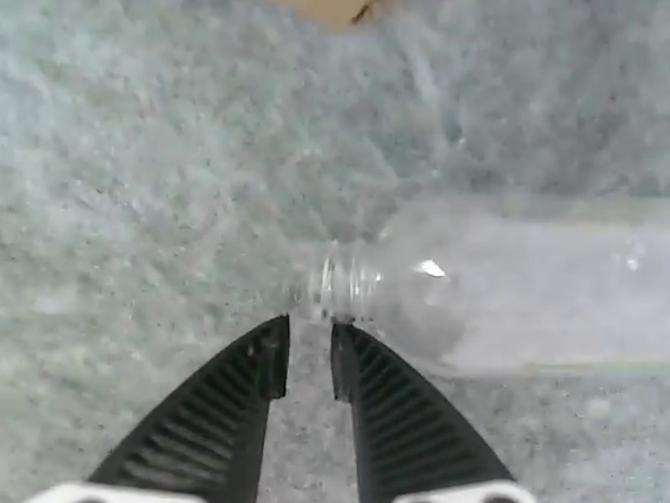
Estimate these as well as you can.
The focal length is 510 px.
How far away does the uncapped bottle located at <509, 281> sit from the point where this was shot? Round it. ~14cm
Looking at this photo, what's the depth of the spot at pixel <169, 384>? Round it. ~14cm
What is the depth value of the spot at pixel <429, 410>? Round it. ~10cm
Tell me the distance from the viewpoint to the spot at pixel <561, 274>. Round it. ~14cm
